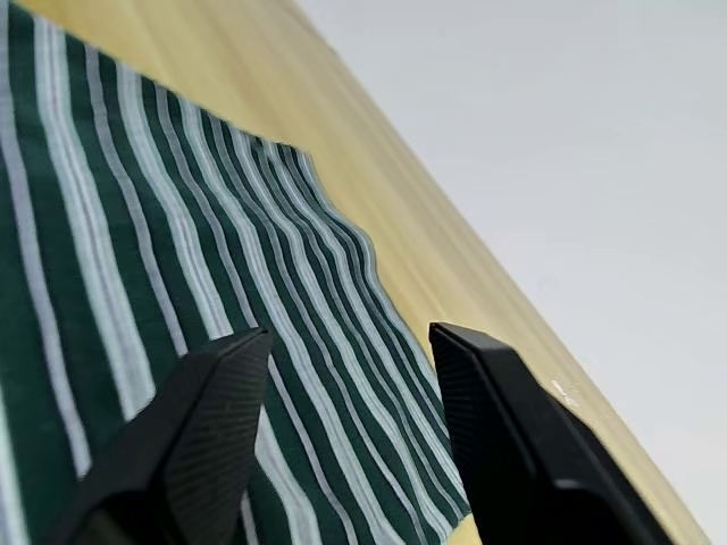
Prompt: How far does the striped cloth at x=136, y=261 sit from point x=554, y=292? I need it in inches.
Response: 21.2 in

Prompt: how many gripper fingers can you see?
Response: two

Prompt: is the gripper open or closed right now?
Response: open

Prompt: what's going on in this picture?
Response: a black two-fingered gripper is over a dark green cloth with white and grey stripes, which lies on a light wooden surface with a plain pale area beyond it.

